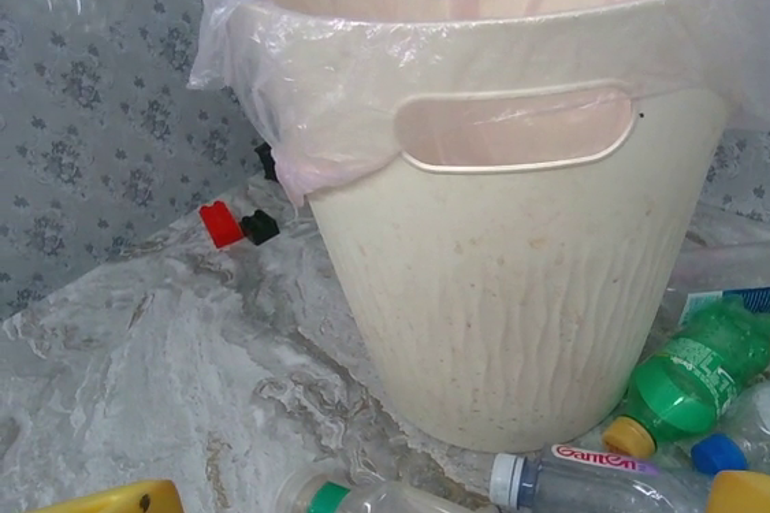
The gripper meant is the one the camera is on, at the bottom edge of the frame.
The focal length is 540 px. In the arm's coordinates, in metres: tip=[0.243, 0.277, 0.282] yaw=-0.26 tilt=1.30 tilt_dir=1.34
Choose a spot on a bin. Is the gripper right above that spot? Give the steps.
Bin: at (534, 300)
Spot straight below the gripper: below the image
Error right in the image ≈ 0.037 m
Error up in the image ≈ 0.154 m
Image right, in the arm's axes = (cos(yaw), sin(yaw)) = (cos(-0.26), sin(-0.26)) = (0.966, -0.257)
Image up, in the arm's axes = (-sin(yaw), cos(yaw)) = (0.257, 0.966)
Move = error right × image right + error up × image up = 0.037 × (0.966, -0.257) + 0.154 × (0.257, 0.966) = (0.075, 0.139) m
Target = tip + move = (0.243, 0.277) + (0.075, 0.139) = (0.318, 0.416) m
Distance to move = √(0.075² + 0.139²) = 0.158 m
Lined up (within 0.02 m)? 0.158 ≥ 0.02, so no
